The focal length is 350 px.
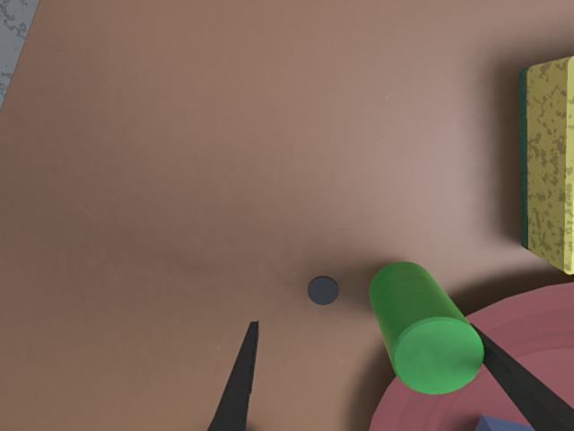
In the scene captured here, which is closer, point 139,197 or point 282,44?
point 282,44

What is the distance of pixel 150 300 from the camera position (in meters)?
0.224

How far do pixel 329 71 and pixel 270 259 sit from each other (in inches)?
4.35

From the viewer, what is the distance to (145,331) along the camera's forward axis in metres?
0.231

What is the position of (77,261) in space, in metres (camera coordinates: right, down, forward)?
(-0.132, 0.029, 0.220)

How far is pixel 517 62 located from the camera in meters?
0.175

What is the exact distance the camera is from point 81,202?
8.25 inches

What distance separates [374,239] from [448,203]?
0.046 m

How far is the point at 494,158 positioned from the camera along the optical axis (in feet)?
0.618

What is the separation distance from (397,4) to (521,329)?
0.621ft

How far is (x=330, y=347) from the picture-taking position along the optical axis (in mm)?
225

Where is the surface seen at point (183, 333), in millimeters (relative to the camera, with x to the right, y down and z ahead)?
(-68, 77, 229)

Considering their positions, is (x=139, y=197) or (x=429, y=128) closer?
(x=429, y=128)

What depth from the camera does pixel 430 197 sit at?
196 millimetres

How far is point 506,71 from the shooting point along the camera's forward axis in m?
0.177

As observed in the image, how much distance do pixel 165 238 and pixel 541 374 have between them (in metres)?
0.247
